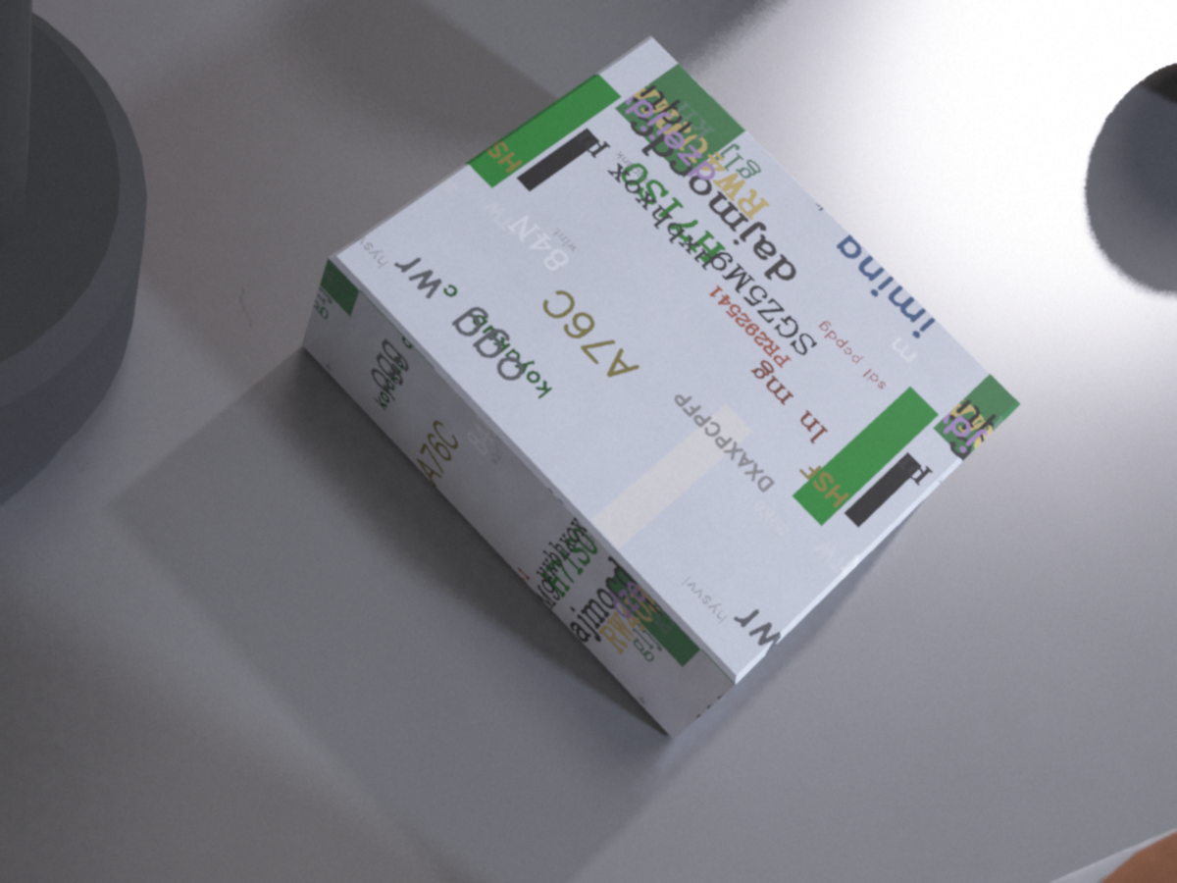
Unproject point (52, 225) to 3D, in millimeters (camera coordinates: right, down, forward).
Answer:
(-75, -30, 258)

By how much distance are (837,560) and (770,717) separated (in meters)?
0.03

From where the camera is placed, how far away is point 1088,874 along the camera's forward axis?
0.13 meters

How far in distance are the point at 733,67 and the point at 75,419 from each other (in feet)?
0.48

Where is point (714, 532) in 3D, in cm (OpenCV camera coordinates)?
(1.9, 1.3, 27.3)

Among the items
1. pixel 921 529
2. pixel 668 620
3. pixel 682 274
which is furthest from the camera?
pixel 921 529

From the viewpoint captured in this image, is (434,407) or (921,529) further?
(921,529)

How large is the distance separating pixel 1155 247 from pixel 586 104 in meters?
0.13

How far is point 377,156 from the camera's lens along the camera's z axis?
32.0 centimetres

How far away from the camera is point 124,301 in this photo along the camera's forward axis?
26.4 cm

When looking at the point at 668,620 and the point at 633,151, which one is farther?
the point at 633,151

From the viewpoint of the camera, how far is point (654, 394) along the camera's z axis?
0.921 feet

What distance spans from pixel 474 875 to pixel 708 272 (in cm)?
10.0

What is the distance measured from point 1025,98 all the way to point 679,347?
124mm

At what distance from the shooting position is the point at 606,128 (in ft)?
0.98

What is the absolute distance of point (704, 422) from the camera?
0.922ft

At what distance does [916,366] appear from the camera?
0.973 ft

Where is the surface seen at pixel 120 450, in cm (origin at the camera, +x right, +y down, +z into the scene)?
(-7.2, 0.1, 28.4)

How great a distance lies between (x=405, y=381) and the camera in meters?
0.28

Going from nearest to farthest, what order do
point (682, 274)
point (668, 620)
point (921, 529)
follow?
1. point (668, 620)
2. point (682, 274)
3. point (921, 529)

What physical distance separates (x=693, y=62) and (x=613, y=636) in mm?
122

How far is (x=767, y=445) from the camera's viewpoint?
282 millimetres
